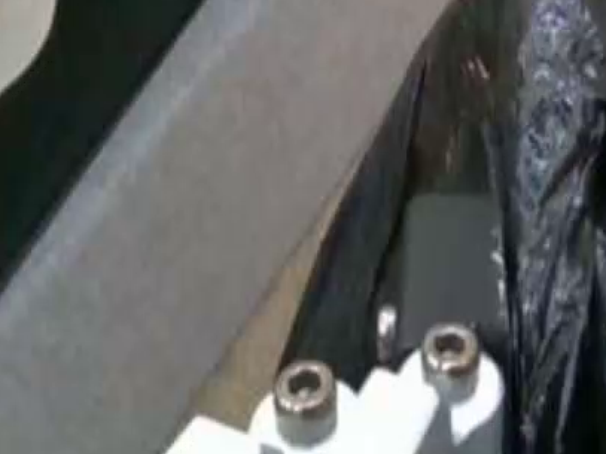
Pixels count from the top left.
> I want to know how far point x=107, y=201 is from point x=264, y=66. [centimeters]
The distance is about 12.2 centimeters.
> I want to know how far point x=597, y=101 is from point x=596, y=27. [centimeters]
The distance is about 0.9 centimeters.
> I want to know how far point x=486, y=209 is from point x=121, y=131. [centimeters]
The distance is about 33.5 centimeters.
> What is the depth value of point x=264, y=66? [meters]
It's roughly 0.481 meters from the lens.
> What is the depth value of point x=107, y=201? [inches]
The camera is 16.3 inches from point x=107, y=201.
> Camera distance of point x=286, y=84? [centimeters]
50.3 centimeters from the camera.
